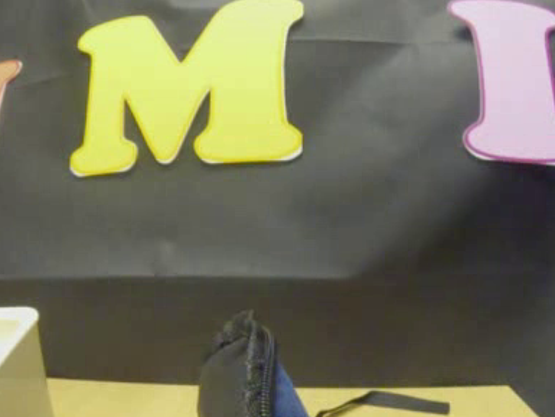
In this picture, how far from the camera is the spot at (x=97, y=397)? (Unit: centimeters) The distance between the lens and the spot at (x=97, y=397) is 60.9 centimeters.
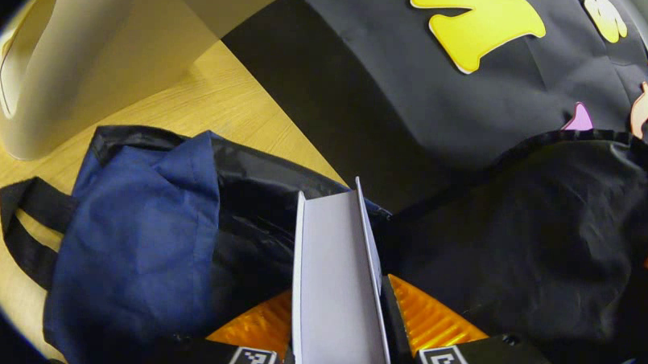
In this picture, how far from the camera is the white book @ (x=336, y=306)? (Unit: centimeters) The distance between the lens and the white book @ (x=336, y=306) is 9.8 centimeters.
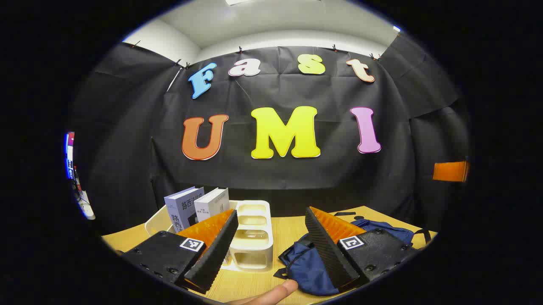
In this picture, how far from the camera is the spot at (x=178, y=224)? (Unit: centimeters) The distance between the lens and the spot at (x=178, y=224) is 20.7 centimeters.
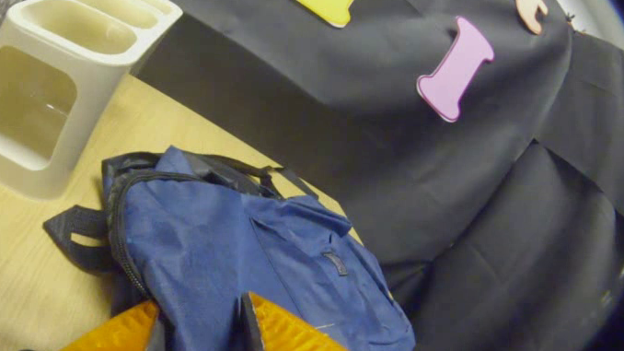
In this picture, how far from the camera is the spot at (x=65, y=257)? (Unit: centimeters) The distance between the lens and the spot at (x=65, y=257) is 16.0 centimeters.
